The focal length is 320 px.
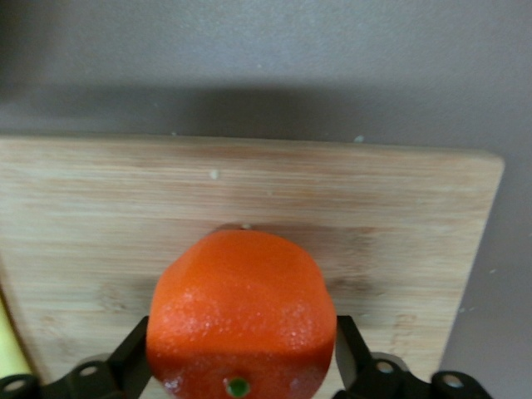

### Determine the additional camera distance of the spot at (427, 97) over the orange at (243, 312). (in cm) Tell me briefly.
3 cm.

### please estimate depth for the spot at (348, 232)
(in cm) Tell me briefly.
Close to 15 cm.

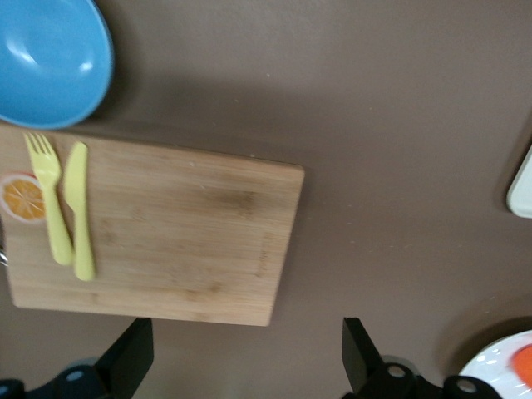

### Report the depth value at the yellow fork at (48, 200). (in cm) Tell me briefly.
34 cm.

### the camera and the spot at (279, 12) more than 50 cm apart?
no

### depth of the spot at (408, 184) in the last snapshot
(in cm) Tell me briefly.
I'd estimate 39 cm.

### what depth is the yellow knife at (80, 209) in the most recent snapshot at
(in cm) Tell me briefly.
About 35 cm from the camera.

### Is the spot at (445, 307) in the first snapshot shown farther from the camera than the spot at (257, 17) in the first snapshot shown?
yes

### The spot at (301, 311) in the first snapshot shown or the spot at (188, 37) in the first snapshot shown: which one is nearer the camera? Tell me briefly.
The closer one is the spot at (301, 311) in the first snapshot shown.

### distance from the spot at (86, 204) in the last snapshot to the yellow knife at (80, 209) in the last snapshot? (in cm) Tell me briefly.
About 1 cm.

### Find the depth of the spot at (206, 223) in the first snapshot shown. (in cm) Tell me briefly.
Roughly 15 cm.

